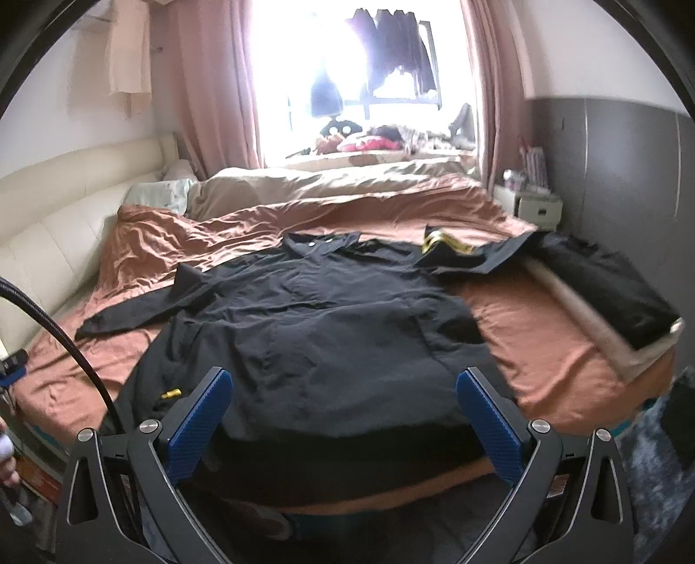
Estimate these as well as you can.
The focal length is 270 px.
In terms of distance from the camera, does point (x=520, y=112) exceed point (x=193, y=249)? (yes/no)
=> Yes.
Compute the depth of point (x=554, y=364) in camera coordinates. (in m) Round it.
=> 0.32
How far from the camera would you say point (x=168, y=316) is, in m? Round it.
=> 0.57
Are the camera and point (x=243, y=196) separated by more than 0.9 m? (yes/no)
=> Yes.
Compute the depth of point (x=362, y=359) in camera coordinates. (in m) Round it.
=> 0.35
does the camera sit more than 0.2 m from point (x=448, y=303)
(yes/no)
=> Yes.
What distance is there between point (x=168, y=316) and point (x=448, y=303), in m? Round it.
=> 0.62
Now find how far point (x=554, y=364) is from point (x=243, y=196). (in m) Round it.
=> 1.31
